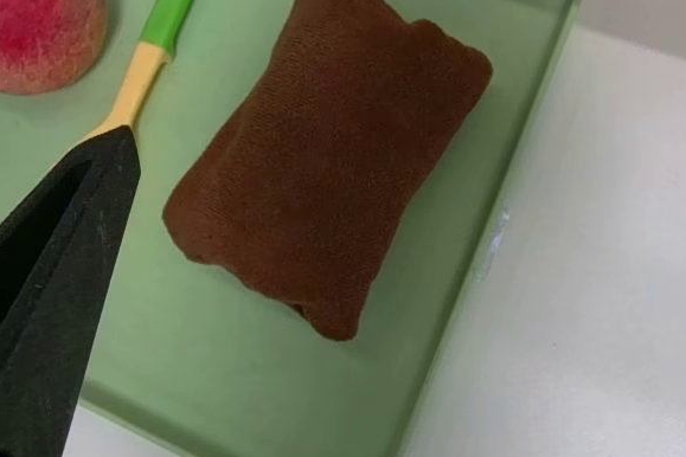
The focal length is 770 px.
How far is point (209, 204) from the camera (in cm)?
27.7
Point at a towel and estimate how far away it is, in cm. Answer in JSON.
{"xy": [296, 188], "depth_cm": 26.6}
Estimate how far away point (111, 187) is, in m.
0.107
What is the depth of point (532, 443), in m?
0.294
